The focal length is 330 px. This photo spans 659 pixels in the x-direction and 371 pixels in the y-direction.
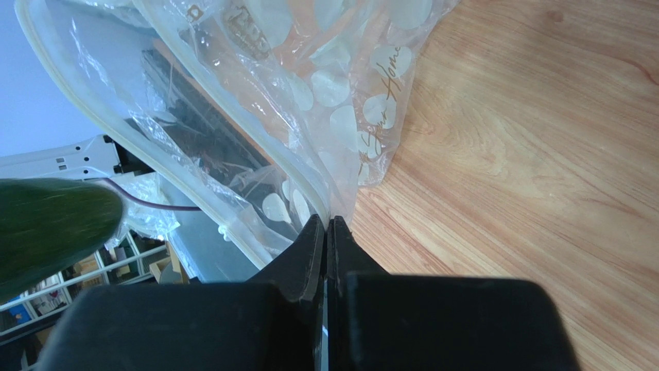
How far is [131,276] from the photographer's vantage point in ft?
13.502

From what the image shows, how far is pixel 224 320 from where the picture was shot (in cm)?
3.2

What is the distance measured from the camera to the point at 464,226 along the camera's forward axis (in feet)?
0.860

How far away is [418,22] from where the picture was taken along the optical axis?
0.773 ft

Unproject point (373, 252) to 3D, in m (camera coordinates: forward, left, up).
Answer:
(0.351, -0.050, -0.072)

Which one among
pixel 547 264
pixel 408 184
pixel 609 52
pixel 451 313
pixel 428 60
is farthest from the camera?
pixel 408 184

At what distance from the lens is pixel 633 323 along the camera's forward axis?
195 mm

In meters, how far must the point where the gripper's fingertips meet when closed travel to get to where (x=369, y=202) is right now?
0.189

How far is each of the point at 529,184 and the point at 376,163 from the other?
0.121 metres

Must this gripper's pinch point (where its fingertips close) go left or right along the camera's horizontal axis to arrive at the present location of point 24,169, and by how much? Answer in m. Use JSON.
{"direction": "left", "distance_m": 0.392}

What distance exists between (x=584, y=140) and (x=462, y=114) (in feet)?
0.246

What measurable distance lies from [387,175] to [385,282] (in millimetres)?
277

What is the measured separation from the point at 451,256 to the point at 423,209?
0.147 feet

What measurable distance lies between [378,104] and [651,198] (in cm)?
17.2

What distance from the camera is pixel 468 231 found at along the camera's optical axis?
0.260 metres

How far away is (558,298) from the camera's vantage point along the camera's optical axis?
8.75 inches

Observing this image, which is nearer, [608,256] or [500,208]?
[608,256]

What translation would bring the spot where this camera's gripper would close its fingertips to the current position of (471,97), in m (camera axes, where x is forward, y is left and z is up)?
(0.081, -0.103, 0.078)

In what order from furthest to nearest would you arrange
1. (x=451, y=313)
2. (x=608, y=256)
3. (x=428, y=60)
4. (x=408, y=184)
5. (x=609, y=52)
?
(x=408, y=184) → (x=428, y=60) → (x=608, y=256) → (x=609, y=52) → (x=451, y=313)

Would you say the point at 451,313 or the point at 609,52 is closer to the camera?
the point at 451,313

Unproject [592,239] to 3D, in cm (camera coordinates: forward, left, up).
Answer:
(19.9, -16.2, -3.4)

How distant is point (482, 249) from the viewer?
10.04 inches

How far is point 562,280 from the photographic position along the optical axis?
0.217 metres

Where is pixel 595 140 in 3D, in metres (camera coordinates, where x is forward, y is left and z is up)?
(0.185, -0.153, 0.024)

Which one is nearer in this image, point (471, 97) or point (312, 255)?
point (312, 255)

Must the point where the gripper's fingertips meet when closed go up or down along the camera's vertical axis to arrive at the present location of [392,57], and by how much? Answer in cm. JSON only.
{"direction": "up", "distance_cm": 11.0}

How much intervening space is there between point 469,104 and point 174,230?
93.1cm
